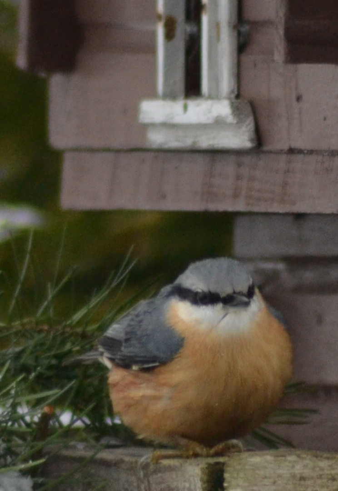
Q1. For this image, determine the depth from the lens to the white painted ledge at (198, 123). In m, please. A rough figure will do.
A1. The camera is 0.44 meters from the white painted ledge at (198, 123).

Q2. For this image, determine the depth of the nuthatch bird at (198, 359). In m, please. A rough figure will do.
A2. The camera is 0.45 meters from the nuthatch bird at (198, 359).

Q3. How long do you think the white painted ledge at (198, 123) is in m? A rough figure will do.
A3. 0.04 meters end to end.

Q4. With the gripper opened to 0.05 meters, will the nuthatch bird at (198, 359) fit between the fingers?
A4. No.

